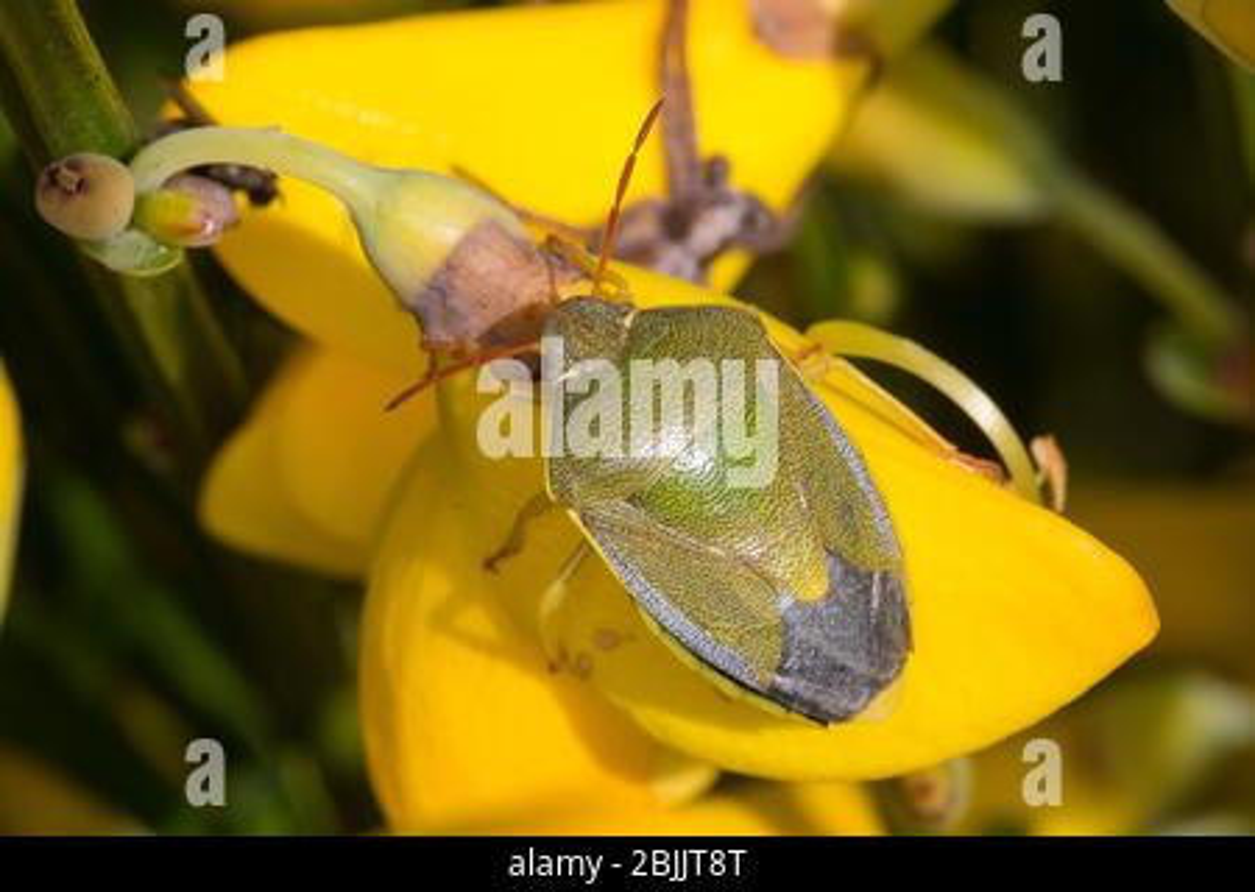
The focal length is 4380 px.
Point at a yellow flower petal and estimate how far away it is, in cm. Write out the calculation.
Location: (957, 581)
Edges: (383, 564), (1147, 636)
Size in pixels = √((1147 − 383)² + (636 − 564)²) = 767 px
Physical size ≈ 1.9 cm
Distance from the camera = focal length × physical size / size in pixels = 4380 × 1.9 / 767 = 10.9 cm
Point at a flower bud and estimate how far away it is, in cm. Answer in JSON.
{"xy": [87, 196], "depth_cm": 10.5}
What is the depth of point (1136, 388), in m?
0.144
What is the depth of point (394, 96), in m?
0.118
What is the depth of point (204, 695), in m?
0.137
